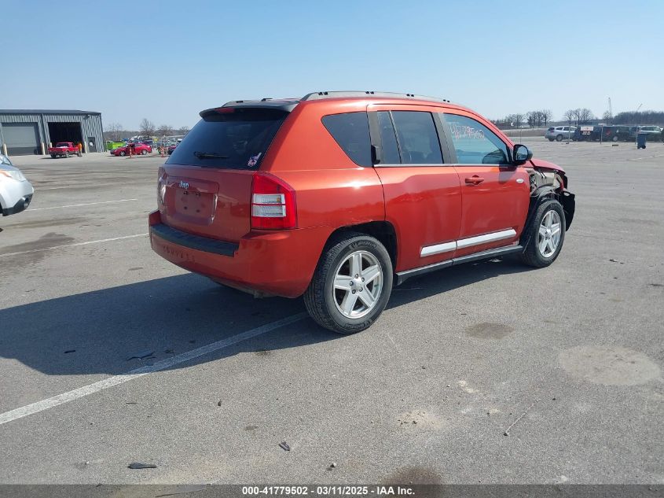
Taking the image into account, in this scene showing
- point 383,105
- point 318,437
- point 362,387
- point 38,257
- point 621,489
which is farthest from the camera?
point 38,257

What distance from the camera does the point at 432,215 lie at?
193 inches

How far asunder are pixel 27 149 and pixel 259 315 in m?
65.1

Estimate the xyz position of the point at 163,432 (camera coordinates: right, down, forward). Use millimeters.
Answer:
(-945, 1029, 3098)

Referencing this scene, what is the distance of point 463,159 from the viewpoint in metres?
5.33

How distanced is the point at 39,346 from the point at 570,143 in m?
55.8

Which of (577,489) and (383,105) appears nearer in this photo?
(577,489)

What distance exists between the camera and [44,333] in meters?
4.59

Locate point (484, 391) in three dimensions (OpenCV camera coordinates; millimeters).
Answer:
(974, 909, 3521)

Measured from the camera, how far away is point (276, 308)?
5.16 metres

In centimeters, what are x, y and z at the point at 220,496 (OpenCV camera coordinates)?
(-52, 115, 256)

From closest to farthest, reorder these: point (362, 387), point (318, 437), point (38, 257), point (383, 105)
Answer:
point (318, 437), point (362, 387), point (383, 105), point (38, 257)

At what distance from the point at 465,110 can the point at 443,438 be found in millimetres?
3608

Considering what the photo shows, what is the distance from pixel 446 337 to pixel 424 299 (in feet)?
3.33

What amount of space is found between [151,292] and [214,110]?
6.95ft

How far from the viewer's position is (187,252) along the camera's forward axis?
4414mm

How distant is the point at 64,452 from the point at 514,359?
2935 millimetres

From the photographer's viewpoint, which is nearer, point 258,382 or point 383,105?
point 258,382

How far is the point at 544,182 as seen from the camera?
6.35m

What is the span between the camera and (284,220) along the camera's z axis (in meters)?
3.93

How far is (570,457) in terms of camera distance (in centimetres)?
281

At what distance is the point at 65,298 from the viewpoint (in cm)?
555

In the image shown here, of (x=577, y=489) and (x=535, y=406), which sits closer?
(x=577, y=489)
